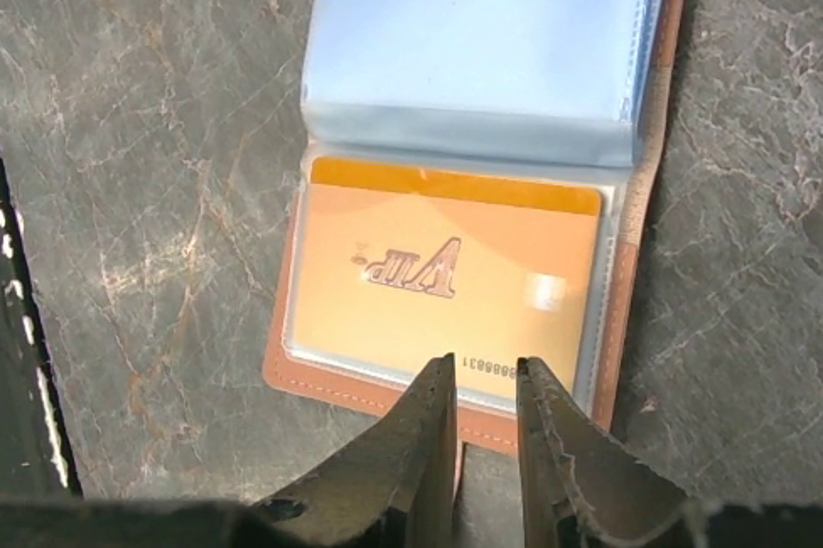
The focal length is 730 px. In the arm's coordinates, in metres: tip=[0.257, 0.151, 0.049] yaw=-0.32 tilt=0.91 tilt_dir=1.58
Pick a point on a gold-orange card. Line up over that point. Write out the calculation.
Gold-orange card: at (444, 253)
Where the gripper would land: (551, 347)
Gap right in the picture ≈ -0.025 m
Gap up in the picture ≈ 0.024 m
Picture right, in the arm's axes = (cos(yaw), sin(yaw)) = (cos(-0.32), sin(-0.32)) = (0.949, -0.315)
Picture up, in the arm's axes = (-sin(yaw), cos(yaw)) = (0.315, 0.949)
Move = gap right * picture right + gap up * picture up = -0.025 * (0.949, -0.315) + 0.024 * (0.315, 0.949) = (-0.016, 0.031) m
New position = tip + move = (0.257, 0.151) + (-0.016, 0.031) = (0.241, 0.182) m
Length of the move = sqrt((-0.016)^2 + 0.031^2) = 0.035 m
Already lined up (within 0.02 m)? 0.035 >= 0.02, so no
